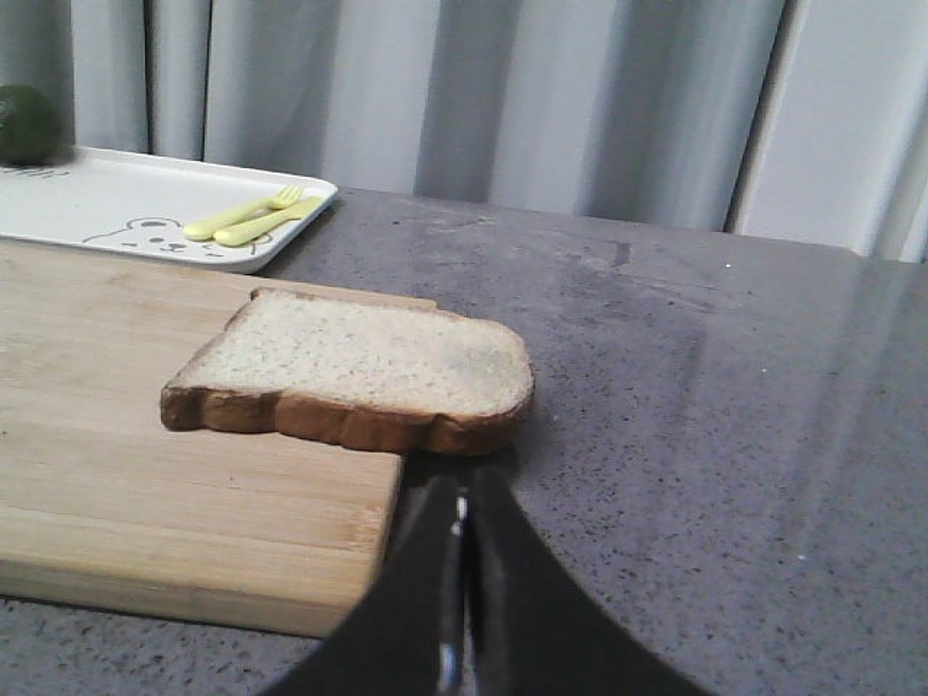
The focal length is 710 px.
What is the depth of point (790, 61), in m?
0.668
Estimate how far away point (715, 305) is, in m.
0.522
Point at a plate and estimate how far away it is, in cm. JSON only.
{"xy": [108, 199], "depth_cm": 57.9}
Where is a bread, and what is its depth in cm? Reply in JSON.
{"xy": [355, 376], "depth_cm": 28.6}
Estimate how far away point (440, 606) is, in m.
0.075
